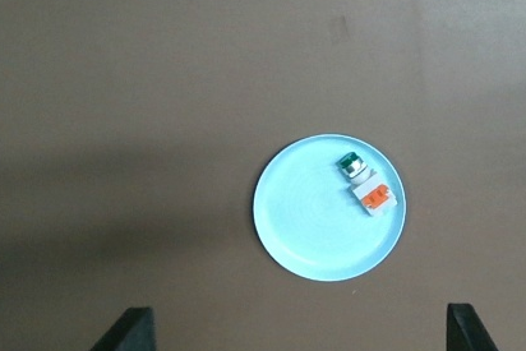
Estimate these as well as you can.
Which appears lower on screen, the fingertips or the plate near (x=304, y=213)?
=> The fingertips
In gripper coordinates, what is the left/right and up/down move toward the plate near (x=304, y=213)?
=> Left: 2.8cm and down: 8.1cm
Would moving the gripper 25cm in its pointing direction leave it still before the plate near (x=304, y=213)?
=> Yep
